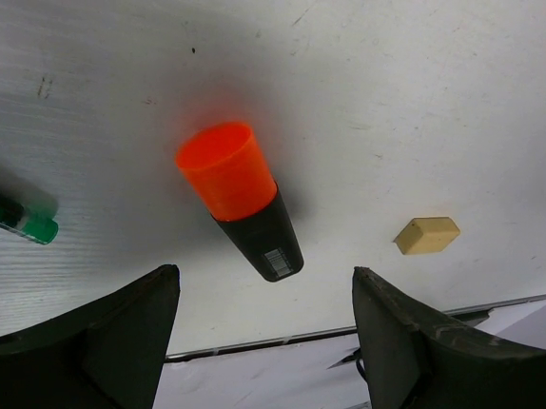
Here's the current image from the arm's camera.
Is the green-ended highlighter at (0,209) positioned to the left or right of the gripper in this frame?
left
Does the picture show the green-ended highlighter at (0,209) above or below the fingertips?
above
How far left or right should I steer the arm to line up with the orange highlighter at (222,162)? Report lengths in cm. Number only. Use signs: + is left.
+1.2
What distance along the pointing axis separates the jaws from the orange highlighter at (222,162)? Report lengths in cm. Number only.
0.7
